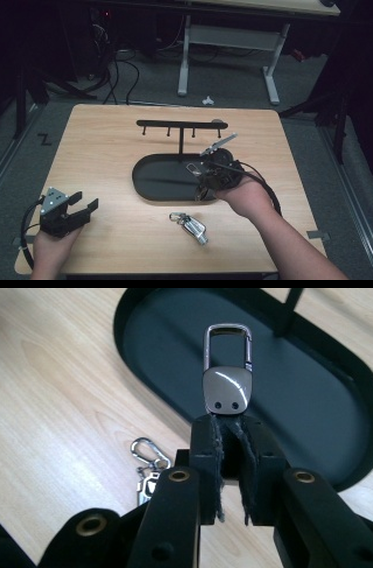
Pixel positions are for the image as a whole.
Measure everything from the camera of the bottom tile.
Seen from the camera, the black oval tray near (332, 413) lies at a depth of 0.247m.
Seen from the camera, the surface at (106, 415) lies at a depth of 0.274m.
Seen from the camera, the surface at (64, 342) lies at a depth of 0.298m.
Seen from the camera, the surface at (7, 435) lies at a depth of 0.281m.
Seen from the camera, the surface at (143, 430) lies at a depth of 0.266m.
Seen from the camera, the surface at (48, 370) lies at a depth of 0.293m.
